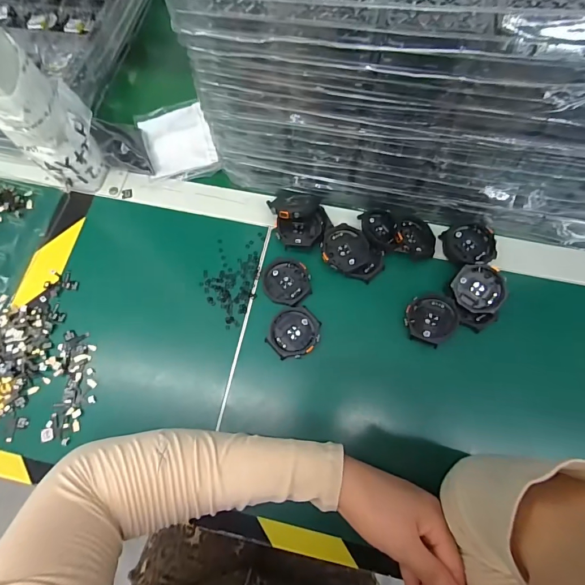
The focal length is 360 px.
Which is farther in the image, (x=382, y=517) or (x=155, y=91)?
(x=155, y=91)

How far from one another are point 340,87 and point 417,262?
0.21 meters

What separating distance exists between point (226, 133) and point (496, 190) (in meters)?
0.27

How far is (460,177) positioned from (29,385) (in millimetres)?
473

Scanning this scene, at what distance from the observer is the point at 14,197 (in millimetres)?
423

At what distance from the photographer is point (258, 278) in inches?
15.23

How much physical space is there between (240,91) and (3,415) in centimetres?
37.8

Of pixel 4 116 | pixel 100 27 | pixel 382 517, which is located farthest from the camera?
pixel 100 27

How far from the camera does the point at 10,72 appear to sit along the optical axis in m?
0.29

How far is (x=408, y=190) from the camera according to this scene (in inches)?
15.27

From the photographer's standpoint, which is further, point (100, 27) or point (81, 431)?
point (100, 27)

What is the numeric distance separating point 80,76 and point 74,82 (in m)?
0.01

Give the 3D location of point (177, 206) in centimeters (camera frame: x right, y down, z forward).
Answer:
(-13.5, -10.1, 42.2)

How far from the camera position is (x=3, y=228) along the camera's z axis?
1.355 ft

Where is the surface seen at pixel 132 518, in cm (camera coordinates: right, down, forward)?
(-11.9, 16.7, 26.6)

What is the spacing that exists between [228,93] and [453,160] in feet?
0.69

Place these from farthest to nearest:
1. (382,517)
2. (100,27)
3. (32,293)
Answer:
(100,27) > (32,293) > (382,517)

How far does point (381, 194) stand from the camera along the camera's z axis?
40.2cm

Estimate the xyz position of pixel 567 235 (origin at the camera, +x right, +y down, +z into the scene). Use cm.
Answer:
(29.2, -6.1, 38.2)

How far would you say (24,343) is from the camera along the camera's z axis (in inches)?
14.53

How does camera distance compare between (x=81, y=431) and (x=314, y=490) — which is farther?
(x=81, y=431)

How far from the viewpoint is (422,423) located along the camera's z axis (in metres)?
0.85

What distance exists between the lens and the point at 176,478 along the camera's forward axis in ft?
0.90
